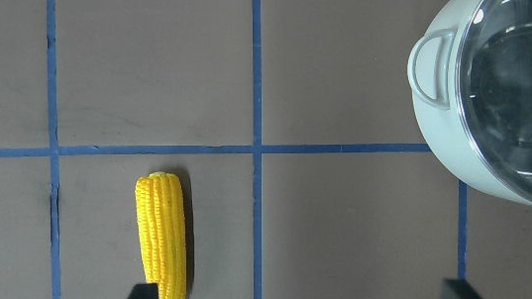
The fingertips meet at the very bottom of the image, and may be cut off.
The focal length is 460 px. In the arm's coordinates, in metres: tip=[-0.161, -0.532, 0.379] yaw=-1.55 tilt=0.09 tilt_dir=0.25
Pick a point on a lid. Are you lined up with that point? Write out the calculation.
Lid: pixel (516, 61)
Spot straight below the gripper: (277, 170)
Error right in the picture ≈ 0.260 m
Error up in the picture ≈ 0.122 m
Picture right, in the arm's axes = (cos(yaw), sin(yaw)) = (cos(-1.55), sin(-1.55)) = (0.021, -1.000)
Picture up, in the arm's axes = (-sin(yaw), cos(yaw)) = (1.000, 0.021)
Move = error right × picture right + error up × picture up = 0.260 × (0.021, -1.000) + 0.122 × (1.000, 0.021) = (0.127, -0.257) m
New position = tip + move = (-0.161, -0.532) + (0.127, -0.257) = (-0.034, -0.789) m
Length of the move = √(0.127² + (-0.257)²) = 0.287 m
Lined up (within 0.02 m)? 0.287 ≥ 0.02, so no
